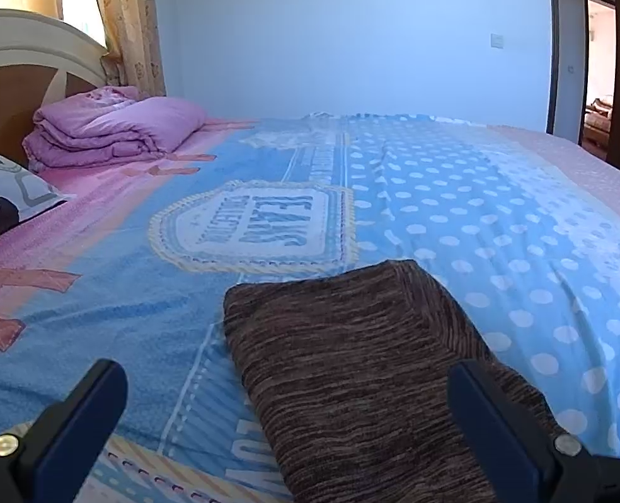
**Question:** the folded pink quilt near 111,126 or the brown striped knit garment near 371,391 nearer to camera
**Answer:** The brown striped knit garment, by the look of it.

**Question:** What's the z-distance of the spot at 285,85 from the camera? Give it in m. No need to be exact.
**Answer:** Its depth is about 2.27 m.

**Question:** The blue dotted bedspread near 483,214 or the spot at 3,28, which one's closer?
**Answer:** The blue dotted bedspread near 483,214 is in front.

**Question:** Give the range difference of the spot at 80,110 relative to the spot at 568,340. Give it in m. No need to be exact.
**Answer:** Something like 0.67 m.

**Question:** How far is the spot at 378,33 from where the picture was taken? Give it in m. No need to be exact.
**Answer:** Around 2.05 m.

**Question:** Tell me how far into the scene the spot at 593,263 sits, measured from the camera. Give it in m. No need to be exact.
**Answer:** Maybe 0.46 m.

**Question:** Can you tell how far the spot at 294,126 is from the camera? Give it in m. No need to be exact.
**Answer:** Estimated at 1.27 m.

